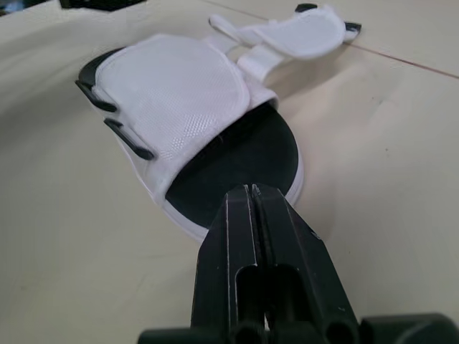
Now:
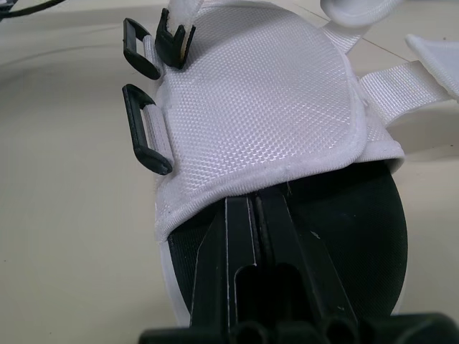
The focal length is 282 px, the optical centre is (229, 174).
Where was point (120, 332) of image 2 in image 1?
[133, 236]
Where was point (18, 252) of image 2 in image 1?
[61, 224]
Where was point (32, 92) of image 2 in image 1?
[16, 139]
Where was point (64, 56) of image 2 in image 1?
[25, 106]
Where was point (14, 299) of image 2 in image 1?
[72, 242]
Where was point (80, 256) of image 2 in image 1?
[98, 214]
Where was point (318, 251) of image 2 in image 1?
on the gripper
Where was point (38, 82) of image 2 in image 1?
[16, 131]
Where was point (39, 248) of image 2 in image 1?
[73, 218]
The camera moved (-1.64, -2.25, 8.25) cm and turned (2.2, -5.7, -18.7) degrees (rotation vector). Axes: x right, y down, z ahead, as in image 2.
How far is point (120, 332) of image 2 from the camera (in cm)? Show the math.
Match in image 1: (133, 236)
Lens distortion: small
With the camera's turn undone = (133, 236) rotated by (-2.2, 5.7, 18.7) degrees = (146, 216)
Shift in y = 216 − 332 = -116 px
Pixels from centre = 216 − 174 = 42 px
Depth = (focal length × move down − pixels from centre × move ahead) / shift = (282 × (-2.25) − 42 × 8.25) / (-116) = (-634.5 − 346.5) / (-116) = -981 / (-116) = 8.5 cm
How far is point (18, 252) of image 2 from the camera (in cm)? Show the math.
Match in image 1: (61, 224)
Lens distortion: small
With the camera's turn undone = (61, 224) rotated by (-2.2, 5.7, 18.7) degrees = (88, 183)
Shift in x = 88 − 18 = 70 px
Pixels from centre = 88 − 229 = -141 px
Depth = (focal length × move right − pixels from centre × move ahead) / shift = (282 × (-1.64) − (-141) × 8.25) / 70 = (-462.48 − (-1163.25)) / 70 = 700.77 / 70 = 10.0 cm
